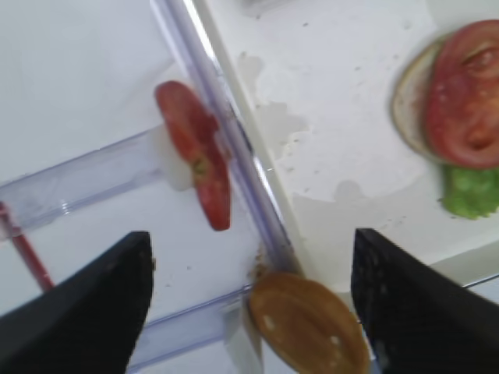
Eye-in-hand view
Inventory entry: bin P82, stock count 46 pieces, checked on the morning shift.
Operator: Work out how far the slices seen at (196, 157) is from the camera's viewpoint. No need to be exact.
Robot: Around 21 cm.
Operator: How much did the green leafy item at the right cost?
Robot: I can't tell its price from the photo.
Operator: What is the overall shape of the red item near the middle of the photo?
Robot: A long, narrow strip
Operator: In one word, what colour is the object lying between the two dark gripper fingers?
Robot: Brown
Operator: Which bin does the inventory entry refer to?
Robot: Bin P82
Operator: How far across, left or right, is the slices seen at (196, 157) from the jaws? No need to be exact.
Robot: Left 3 cm.
